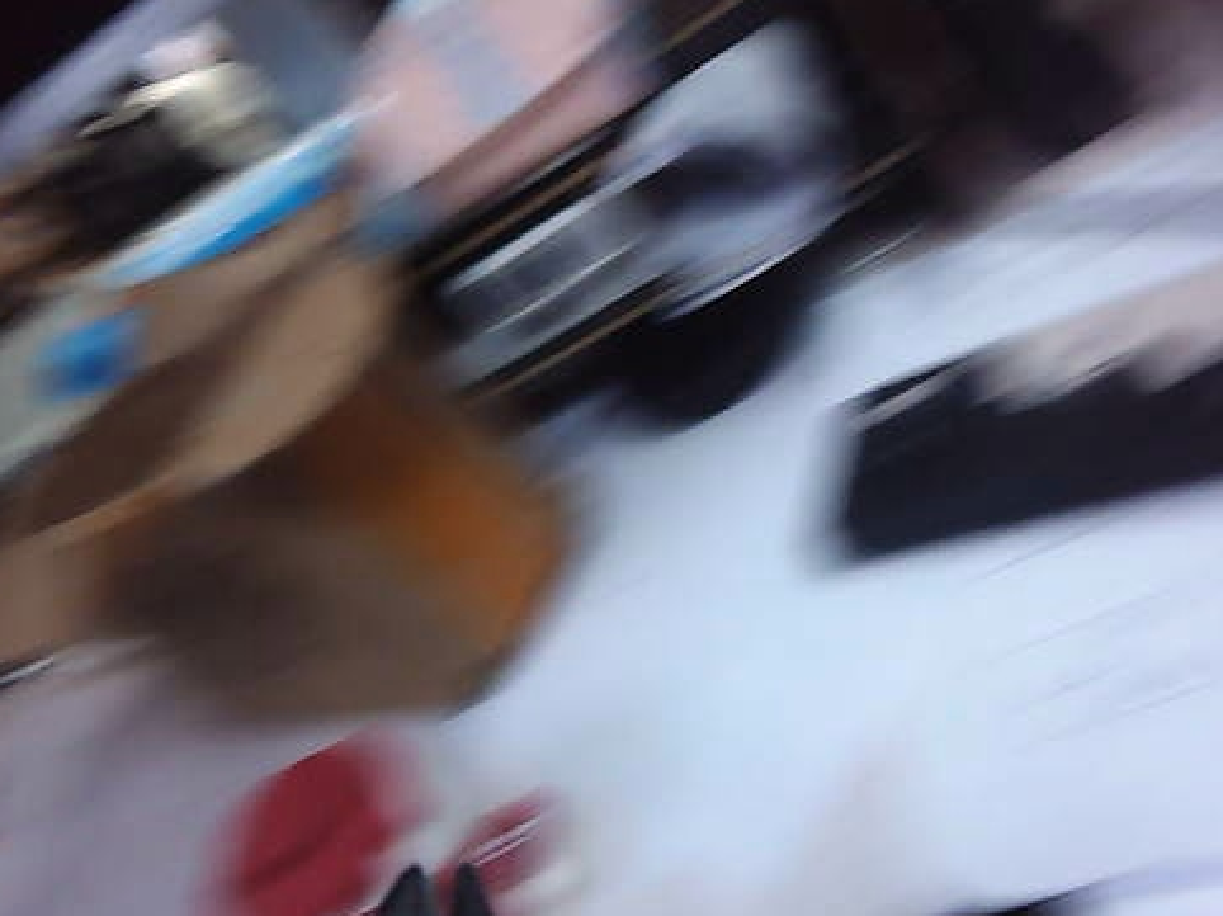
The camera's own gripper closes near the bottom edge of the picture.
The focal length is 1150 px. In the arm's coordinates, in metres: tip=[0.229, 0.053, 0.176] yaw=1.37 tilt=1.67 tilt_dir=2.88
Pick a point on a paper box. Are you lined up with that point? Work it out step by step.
Paper box: pixel (338, 513)
Where the gripper would land if lowered vertically: below the picture
Offset right in the picture ~ -0.120 m
Offset up in the picture ~ 0.263 m
Picture right, in the arm's axes = (cos(yaw), sin(yaw)) = (cos(1.37), sin(1.37)) = (0.199, 0.980)
Picture up, in the arm's axes = (-sin(yaw), cos(yaw)) = (-0.980, 0.199)
Move = offset right * picture right + offset up * picture up = -0.120 * (0.199, 0.980) + 0.263 * (-0.980, 0.199) = (-0.282, -0.065) m
Goal = tip + move = (0.229, 0.053) + (-0.282, -0.065) = (-0.053, -0.012) m
Length of the move = sqrt((-0.282)**2 + (-0.065)**2) = 0.289 m
Lined up (within 0.02 m)? 0.289 >= 0.02, so no
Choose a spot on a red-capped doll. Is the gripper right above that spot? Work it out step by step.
Red-capped doll: pixel (310, 841)
Where the gripper would land if lowered vertically: below the picture
Offset right in the picture ~ -0.126 m
Offset up in the picture ~ 0.148 m
Picture right, in the arm's axes = (cos(yaw), sin(yaw)) = (cos(1.37), sin(1.37)) = (0.199, 0.980)
Picture up, in the arm's axes = (-sin(yaw), cos(yaw)) = (-0.980, 0.199)
Move = offset right * picture right + offset up * picture up = -0.126 * (0.199, 0.980) + 0.148 * (-0.980, 0.199) = (-0.170, -0.094) m
Goal = tip + move = (0.229, 0.053) + (-0.170, -0.094) = (0.059, -0.041) m
Length of the move = sqrt((-0.170)**2 + (-0.094)**2) = 0.194 m
Lined up (within 0.02 m)? 0.194 >= 0.02, so no
